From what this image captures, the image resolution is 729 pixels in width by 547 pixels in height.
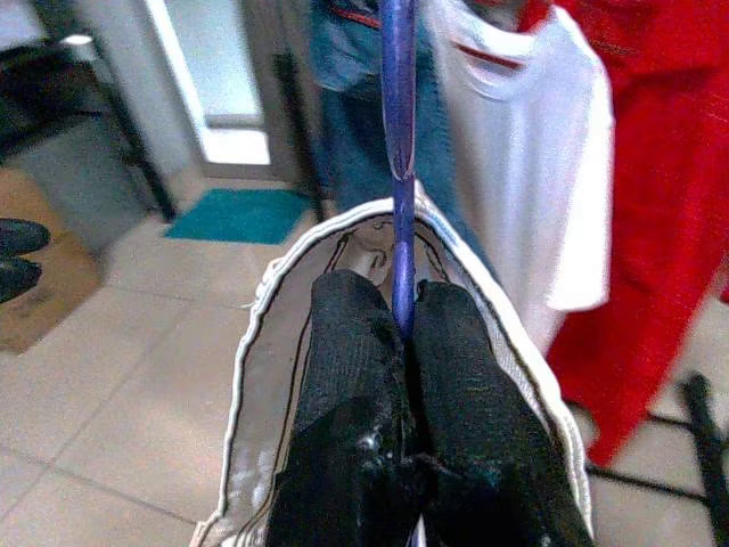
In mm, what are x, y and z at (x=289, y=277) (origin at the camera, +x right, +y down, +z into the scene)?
(-21, 3, 130)

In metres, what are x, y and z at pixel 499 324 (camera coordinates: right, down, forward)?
(0.030, 0.012, 0.101)

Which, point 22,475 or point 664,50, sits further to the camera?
point 22,475

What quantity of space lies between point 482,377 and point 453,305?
0.065ft

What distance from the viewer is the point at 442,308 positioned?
8.2 cm

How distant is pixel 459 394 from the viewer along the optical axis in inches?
2.46

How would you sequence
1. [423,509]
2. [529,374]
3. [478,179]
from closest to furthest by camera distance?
1. [423,509]
2. [529,374]
3. [478,179]

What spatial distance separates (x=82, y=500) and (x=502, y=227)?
0.978 metres

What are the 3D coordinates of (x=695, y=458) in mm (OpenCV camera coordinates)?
(577, 331, 792)

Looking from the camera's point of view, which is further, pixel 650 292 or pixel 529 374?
pixel 650 292

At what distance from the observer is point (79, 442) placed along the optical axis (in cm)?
102.9

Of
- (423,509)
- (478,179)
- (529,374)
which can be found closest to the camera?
(423,509)

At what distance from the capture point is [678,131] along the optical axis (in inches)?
14.66

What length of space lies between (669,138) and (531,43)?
0.140 metres

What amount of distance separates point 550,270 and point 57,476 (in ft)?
3.538

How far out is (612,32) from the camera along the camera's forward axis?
38.4 centimetres

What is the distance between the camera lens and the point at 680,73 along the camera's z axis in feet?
1.161

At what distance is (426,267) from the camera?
11.4cm

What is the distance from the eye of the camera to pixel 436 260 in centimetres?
11.4

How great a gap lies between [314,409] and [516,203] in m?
0.431

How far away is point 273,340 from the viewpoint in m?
0.141

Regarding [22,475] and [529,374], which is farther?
[22,475]
